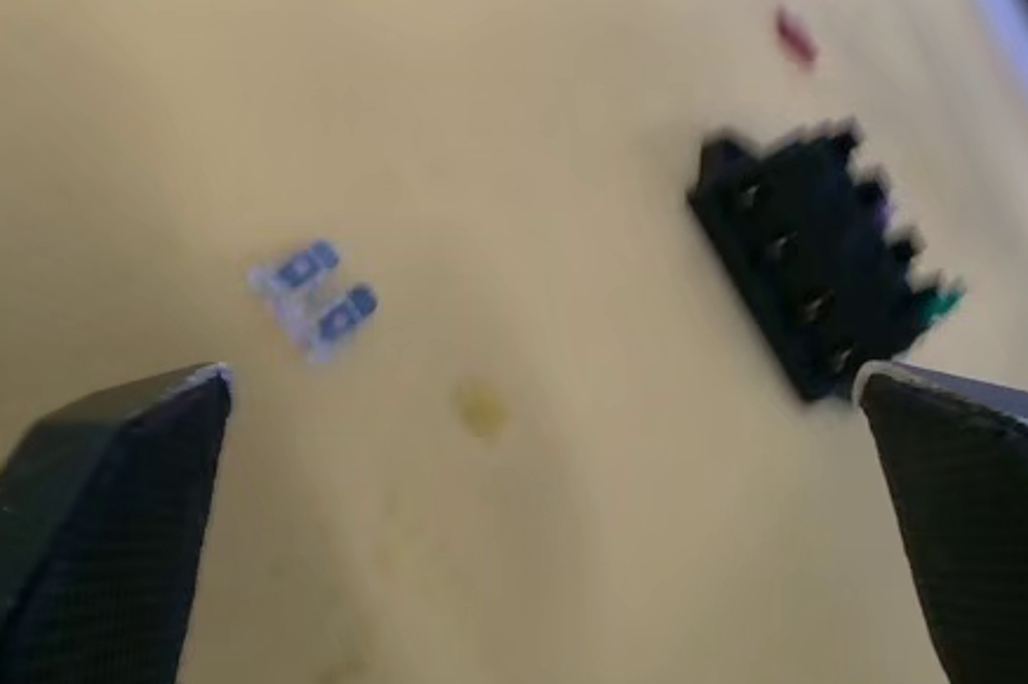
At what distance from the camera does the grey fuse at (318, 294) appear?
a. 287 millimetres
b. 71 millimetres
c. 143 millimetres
c
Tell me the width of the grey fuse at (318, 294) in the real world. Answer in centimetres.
1.5 centimetres
